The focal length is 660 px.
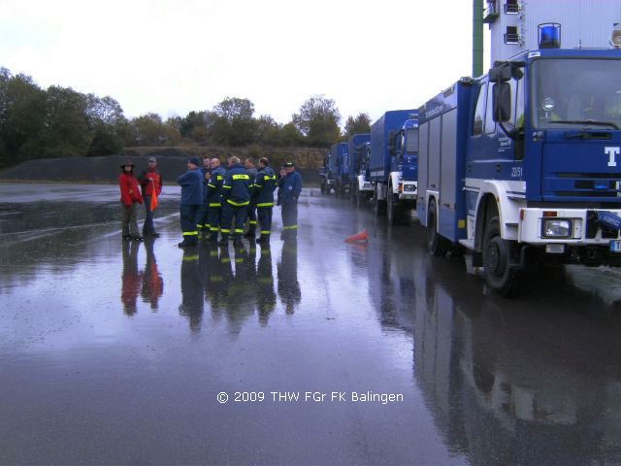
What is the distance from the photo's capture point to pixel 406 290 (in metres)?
8.70

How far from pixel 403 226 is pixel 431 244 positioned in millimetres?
6099

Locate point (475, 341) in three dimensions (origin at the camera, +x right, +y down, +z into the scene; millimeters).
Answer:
(1563, 1022, 6250)

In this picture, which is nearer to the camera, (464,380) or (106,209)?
(464,380)

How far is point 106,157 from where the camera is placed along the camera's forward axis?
229 ft

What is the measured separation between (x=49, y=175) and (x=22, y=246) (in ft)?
194

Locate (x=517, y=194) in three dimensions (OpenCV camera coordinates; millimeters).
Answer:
(2291, -424, 7316)

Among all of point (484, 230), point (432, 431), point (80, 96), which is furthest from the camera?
point (80, 96)

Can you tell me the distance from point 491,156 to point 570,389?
397cm

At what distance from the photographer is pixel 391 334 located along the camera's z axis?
6.46 m

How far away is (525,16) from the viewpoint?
42.0m

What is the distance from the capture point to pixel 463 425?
4.23 m

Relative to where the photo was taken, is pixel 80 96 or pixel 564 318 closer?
pixel 564 318

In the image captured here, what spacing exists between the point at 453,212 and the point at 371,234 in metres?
6.09

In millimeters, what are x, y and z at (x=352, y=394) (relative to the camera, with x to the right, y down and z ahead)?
(303, 1159, 4746)

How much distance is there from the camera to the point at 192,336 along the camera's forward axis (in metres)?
6.29

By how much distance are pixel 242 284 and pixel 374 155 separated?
15.1m

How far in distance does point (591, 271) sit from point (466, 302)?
3.47 m

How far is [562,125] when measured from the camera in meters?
7.06

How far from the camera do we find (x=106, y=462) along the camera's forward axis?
12.0 ft

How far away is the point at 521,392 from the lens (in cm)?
485

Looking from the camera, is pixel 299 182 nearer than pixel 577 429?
No

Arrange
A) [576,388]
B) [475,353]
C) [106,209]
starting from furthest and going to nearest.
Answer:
[106,209] > [475,353] > [576,388]
